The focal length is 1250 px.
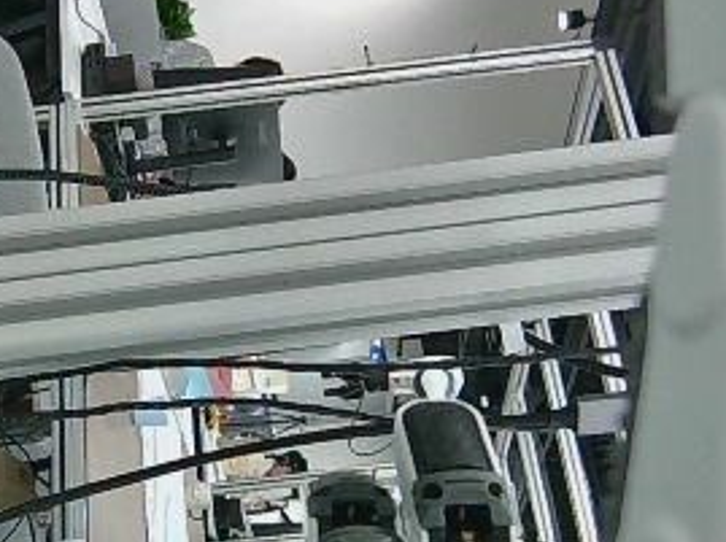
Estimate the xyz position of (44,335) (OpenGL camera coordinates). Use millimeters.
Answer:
(-122, -25, -472)

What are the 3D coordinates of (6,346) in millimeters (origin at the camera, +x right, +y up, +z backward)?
(-137, -29, -471)

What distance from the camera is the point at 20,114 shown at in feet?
5.186

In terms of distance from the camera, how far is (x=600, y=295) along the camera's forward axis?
491 millimetres

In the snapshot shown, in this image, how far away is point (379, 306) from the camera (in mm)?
474

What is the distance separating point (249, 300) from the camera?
0.475 meters

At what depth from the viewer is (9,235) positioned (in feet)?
1.598

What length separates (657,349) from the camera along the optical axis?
0.076 m

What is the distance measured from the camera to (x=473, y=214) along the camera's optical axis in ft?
1.588

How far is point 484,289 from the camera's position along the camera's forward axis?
1.570ft

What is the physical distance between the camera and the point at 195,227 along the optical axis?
490 millimetres

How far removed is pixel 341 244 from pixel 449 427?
241mm

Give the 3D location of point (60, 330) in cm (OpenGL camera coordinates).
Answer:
(-11.6, -2.3, -47.3)
